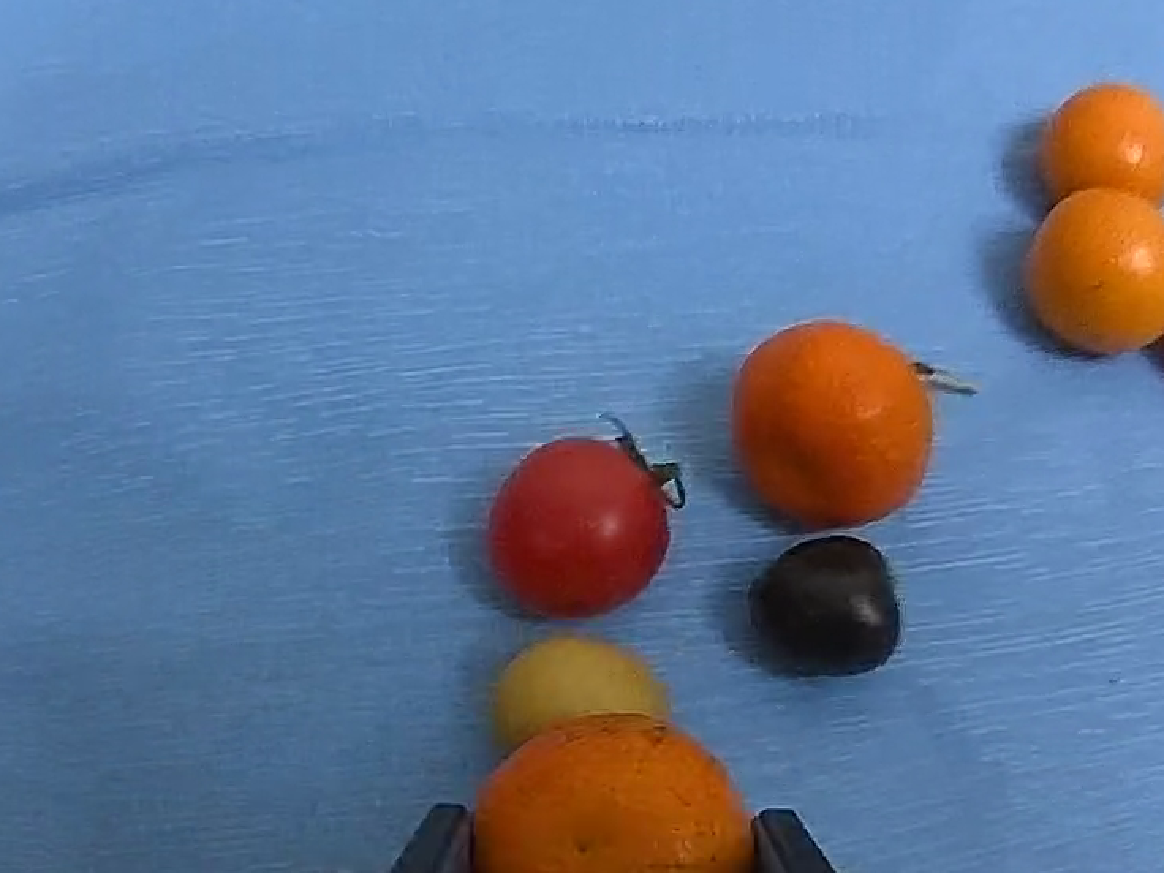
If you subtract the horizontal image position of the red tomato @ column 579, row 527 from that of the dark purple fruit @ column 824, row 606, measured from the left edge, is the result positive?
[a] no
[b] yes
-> b
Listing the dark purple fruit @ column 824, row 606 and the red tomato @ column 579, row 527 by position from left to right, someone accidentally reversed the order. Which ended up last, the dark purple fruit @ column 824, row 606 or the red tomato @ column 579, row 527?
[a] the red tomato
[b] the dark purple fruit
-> a
